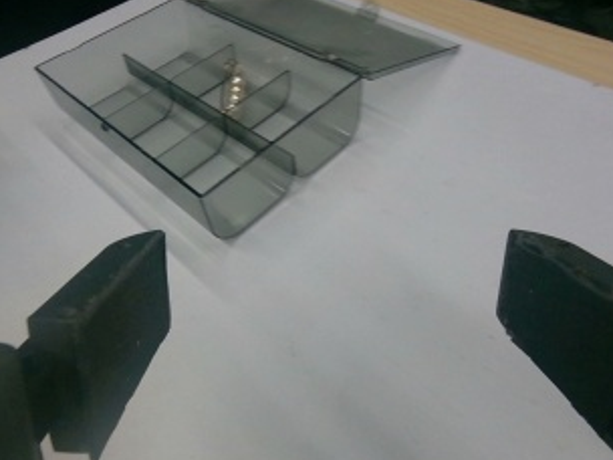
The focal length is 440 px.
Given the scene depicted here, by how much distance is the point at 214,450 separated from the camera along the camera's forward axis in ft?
0.582

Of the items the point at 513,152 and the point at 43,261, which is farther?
the point at 513,152

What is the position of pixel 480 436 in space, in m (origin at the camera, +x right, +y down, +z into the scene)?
(0.069, 0.082, 0.175)

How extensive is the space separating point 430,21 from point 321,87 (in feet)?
0.517

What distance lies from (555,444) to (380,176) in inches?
6.22

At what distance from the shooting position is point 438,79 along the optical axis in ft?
1.060

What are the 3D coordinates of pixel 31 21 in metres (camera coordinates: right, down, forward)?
(-0.280, -0.212, 0.433)

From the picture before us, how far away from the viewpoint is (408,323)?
20.7cm

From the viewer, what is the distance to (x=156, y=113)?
0.994 ft

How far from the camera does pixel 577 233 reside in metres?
0.232

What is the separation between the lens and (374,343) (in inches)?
7.94

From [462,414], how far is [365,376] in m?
0.041

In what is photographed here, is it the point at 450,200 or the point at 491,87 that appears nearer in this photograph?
the point at 450,200

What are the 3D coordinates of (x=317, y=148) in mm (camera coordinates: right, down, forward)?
(6, -48, 259)

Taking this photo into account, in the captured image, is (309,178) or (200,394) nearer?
(200,394)

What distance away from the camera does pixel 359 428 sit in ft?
0.589

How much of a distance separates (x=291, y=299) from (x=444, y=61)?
23.1 cm

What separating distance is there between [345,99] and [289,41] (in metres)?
0.066

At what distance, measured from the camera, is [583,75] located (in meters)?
0.315

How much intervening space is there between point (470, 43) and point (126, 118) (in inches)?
10.58

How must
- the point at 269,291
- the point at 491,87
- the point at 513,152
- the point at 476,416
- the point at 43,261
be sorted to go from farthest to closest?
1. the point at 491,87
2. the point at 513,152
3. the point at 43,261
4. the point at 269,291
5. the point at 476,416

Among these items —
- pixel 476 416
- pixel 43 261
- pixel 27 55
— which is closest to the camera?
pixel 476 416

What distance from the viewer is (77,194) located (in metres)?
0.273
